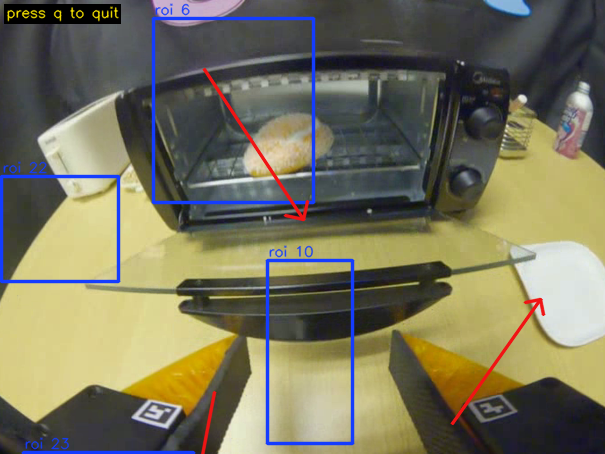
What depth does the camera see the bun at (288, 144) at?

238 millimeters.

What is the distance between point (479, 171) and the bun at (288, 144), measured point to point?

179 millimeters.

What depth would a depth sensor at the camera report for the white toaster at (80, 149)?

350 millimeters.

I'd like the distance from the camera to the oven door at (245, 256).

288 millimeters.

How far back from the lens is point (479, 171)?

236 millimeters.

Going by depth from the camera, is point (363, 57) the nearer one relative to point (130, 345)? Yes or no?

Yes.

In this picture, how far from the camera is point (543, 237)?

253 millimeters.

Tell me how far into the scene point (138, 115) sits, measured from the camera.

191 millimeters.

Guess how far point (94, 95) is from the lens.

597 millimeters.

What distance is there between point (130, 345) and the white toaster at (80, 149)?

354 millimeters.

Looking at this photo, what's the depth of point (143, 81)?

593 millimeters.

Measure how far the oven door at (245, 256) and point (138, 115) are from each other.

183 millimeters.

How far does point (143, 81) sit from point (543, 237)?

904 millimeters.

